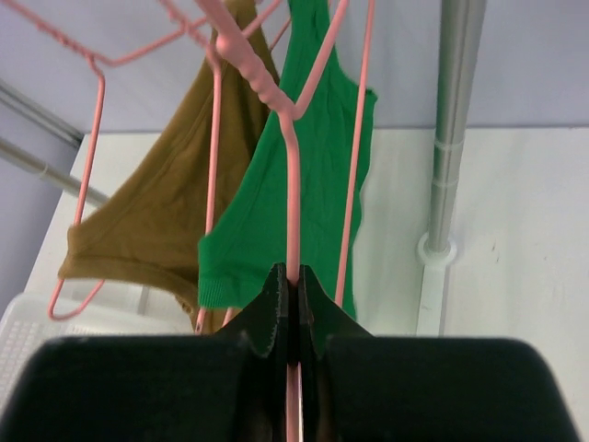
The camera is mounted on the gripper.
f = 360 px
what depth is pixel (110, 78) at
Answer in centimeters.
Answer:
62.8 cm
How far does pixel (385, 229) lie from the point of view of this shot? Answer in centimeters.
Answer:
58.2 cm
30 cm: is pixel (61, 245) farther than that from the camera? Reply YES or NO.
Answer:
YES
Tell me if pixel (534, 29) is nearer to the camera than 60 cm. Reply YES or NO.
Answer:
YES
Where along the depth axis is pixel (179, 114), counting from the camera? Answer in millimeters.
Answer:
299 mm
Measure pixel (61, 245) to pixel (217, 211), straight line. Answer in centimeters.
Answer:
54.7 cm
